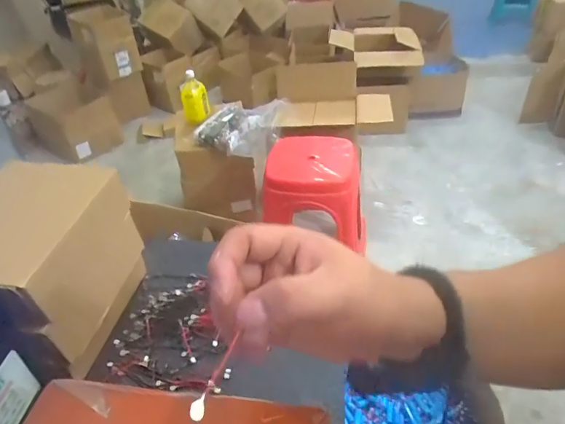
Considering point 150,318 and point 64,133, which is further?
point 64,133

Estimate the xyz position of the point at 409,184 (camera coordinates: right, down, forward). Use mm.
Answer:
(520, -112, 1668)

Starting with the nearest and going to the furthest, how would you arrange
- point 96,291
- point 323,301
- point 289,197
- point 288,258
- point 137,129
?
point 323,301 → point 288,258 → point 96,291 → point 289,197 → point 137,129

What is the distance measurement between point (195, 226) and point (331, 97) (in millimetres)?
1263

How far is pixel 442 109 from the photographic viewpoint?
2402 mm

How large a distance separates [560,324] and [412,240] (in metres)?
1.28

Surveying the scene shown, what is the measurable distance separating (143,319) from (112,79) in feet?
6.17

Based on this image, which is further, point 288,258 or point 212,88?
point 212,88

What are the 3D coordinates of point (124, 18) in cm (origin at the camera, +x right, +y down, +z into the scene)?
(-80.8, -98.6, 207.9)

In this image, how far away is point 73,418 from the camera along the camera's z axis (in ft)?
0.89

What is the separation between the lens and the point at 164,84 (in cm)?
236.8

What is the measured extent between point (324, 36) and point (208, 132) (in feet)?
3.33

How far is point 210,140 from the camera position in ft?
4.55

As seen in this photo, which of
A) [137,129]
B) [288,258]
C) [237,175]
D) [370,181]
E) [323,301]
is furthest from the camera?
[137,129]

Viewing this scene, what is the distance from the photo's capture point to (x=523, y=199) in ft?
5.13

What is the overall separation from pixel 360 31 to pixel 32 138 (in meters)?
1.73

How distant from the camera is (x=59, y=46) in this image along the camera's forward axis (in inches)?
91.90

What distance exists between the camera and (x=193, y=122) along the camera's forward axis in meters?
1.52

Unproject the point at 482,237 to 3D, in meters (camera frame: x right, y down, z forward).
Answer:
(0.751, 0.097, 1.531)

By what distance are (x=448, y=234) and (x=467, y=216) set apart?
10.9cm

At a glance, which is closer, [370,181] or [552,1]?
[370,181]

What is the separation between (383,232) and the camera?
5.003 ft

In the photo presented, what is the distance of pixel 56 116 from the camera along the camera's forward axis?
6.387ft
